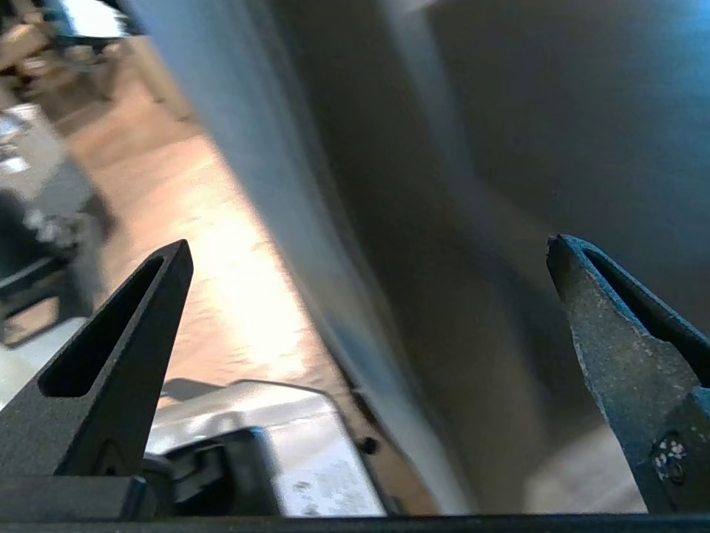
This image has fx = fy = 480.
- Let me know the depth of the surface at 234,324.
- 3.4 feet
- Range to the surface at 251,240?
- 3.9 feet
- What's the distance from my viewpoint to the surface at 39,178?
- 4.2 feet
